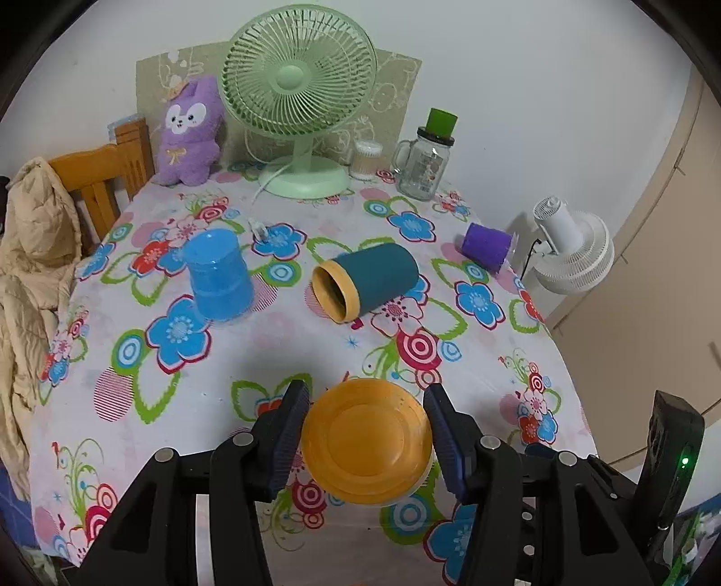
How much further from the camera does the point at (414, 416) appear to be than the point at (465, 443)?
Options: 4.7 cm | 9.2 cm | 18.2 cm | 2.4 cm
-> 2.4 cm
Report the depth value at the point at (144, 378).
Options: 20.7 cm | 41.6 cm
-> 20.7 cm
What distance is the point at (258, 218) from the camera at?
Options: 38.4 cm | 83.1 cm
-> 38.4 cm
